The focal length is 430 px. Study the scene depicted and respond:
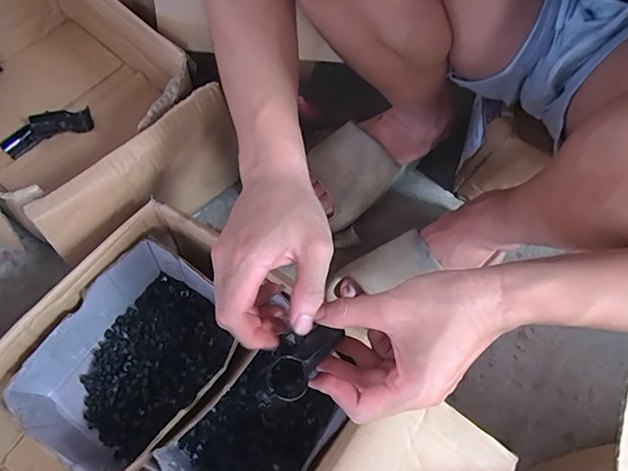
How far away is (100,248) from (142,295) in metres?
0.11

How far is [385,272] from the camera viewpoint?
1.660 feet

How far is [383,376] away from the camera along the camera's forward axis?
0.30 m

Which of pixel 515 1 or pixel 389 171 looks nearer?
pixel 515 1

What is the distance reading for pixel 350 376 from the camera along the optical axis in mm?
314

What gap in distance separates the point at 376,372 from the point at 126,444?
0.957 ft

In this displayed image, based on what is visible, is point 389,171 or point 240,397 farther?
point 389,171

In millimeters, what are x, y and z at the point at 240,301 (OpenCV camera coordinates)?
(-50, 45, 277)

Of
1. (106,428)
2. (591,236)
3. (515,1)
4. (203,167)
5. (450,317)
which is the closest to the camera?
(450,317)

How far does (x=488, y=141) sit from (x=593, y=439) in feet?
1.24

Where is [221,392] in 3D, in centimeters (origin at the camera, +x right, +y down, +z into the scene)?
(-8.8, 14.9, 38.3)

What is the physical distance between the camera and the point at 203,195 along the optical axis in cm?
56.4

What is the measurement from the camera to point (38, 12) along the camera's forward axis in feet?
2.11

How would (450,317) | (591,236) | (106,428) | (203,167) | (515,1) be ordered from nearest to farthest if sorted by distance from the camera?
(450,317) < (591,236) < (515,1) < (106,428) < (203,167)

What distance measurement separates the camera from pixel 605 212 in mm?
317

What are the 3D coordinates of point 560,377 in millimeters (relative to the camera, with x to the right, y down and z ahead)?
(304, 180, 555)

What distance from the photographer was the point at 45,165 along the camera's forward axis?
22.66 inches

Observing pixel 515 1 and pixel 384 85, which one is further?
pixel 384 85

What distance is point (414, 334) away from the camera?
0.921 feet

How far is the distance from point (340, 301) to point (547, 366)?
391mm

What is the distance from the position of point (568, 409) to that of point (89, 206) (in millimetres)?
607

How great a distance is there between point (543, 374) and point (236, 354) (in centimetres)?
39.4

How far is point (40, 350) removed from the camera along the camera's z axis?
0.37 metres
